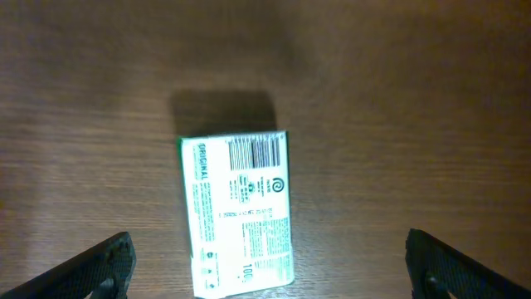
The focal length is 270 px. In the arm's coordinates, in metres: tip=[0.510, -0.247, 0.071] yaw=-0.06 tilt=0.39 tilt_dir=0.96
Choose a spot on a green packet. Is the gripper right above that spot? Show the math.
Green packet: at (239, 211)
Spot straight below the gripper: (244, 207)
Gap right in the image ≈ -0.003 m
Gap up in the image ≈ -0.002 m
Image right, in the arm's axes = (cos(yaw), sin(yaw)) = (cos(-0.06), sin(-0.06)) = (0.998, -0.060)
Image up, in the arm's axes = (-sin(yaw), cos(yaw)) = (0.060, 0.998)
Move = gap right · image right + gap up · image up = -0.003 · (0.998, -0.060) + (-0.002) · (0.060, 0.998) = (-0.003, -0.002) m
Target = tip + move = (0.510, -0.247) + (-0.003, -0.002) = (0.507, -0.249) m
Distance to move = √((-0.003)² + (-0.002)²) = 0.004 m
Lined up (within 0.02 m)? 0.004 < 0.02, so yes
